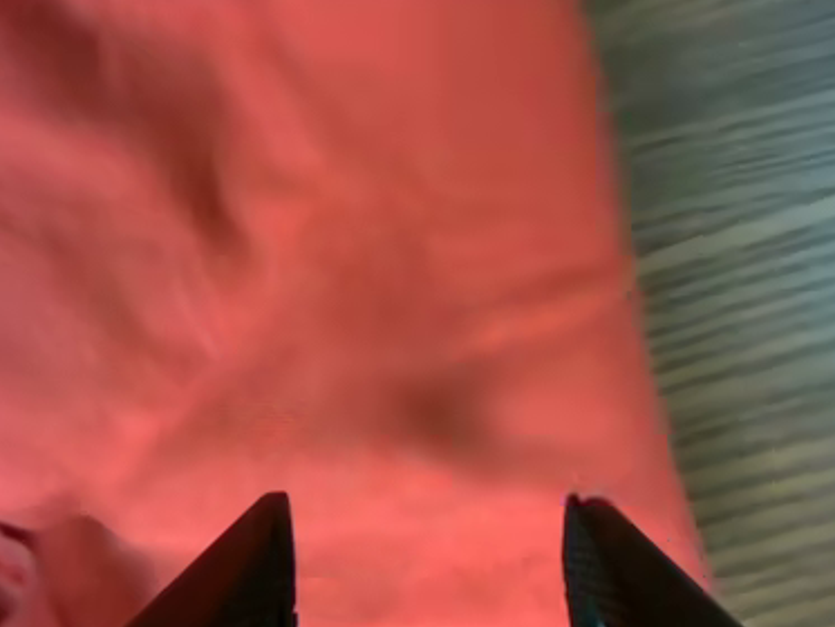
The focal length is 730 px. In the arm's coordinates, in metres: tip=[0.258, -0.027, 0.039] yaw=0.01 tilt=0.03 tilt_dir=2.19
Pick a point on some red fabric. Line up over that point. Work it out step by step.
Red fabric: pixel (180, 256)
Going straight down, the gripper lands at: (451, 332)
Error right in the image ≈ -0.053 m
Error up in the image ≈ 0.016 m
Image right, in the arm's axes = (cos(yaw), sin(yaw)) = (cos(0.01), sin(0.01)) = (1.000, 0.010)
Image up, in the arm's axes = (-sin(yaw), cos(yaw)) = (-0.010, 1.000)
Move = error right · image right + error up · image up = -0.053 · (1.000, 0.010) + 0.016 · (-0.010, 1.000) = (-0.053, 0.015) m
Target = tip + move = (0.258, -0.027) + (-0.053, 0.015) = (0.205, -0.012) m
Length of the move = √((-0.053)² + 0.015²) = 0.055 m
Already lined up (within 0.02 m)? 0.055 ≥ 0.02, so no
